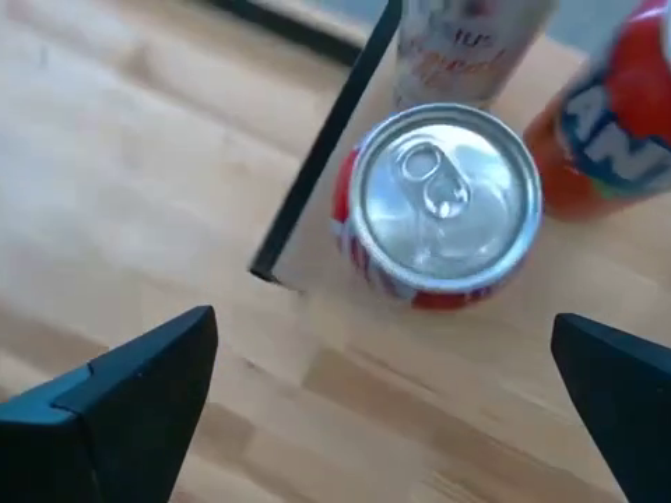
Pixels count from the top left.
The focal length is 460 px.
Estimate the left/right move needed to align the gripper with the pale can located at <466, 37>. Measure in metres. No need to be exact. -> right 0.03
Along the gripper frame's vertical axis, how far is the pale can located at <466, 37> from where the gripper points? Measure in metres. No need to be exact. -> up 0.07
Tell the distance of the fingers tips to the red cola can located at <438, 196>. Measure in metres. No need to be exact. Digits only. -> 0.04
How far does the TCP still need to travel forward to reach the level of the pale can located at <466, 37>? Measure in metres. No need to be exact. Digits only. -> 0.08
